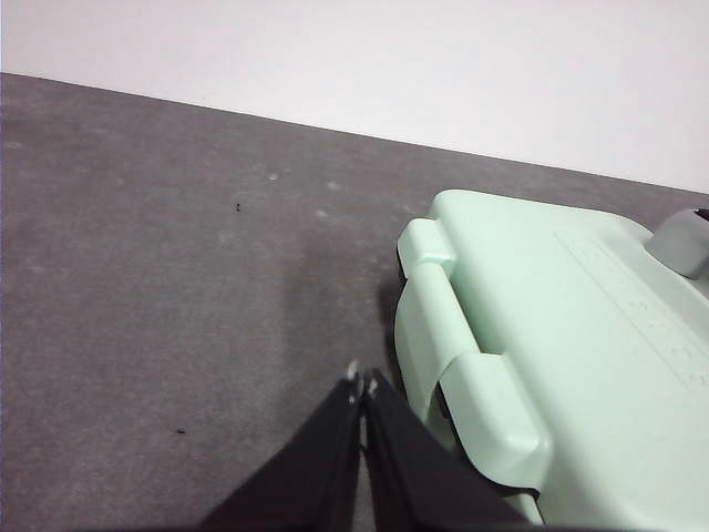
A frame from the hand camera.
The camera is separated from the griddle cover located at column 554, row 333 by 0.224m.
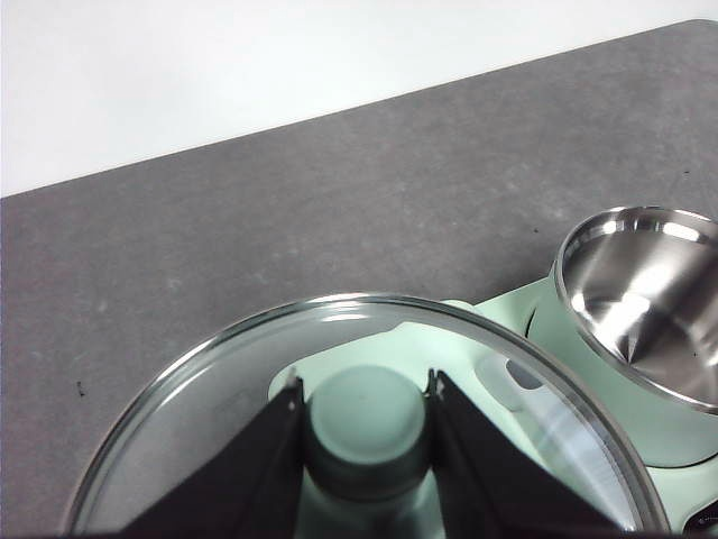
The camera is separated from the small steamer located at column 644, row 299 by 0.393m.
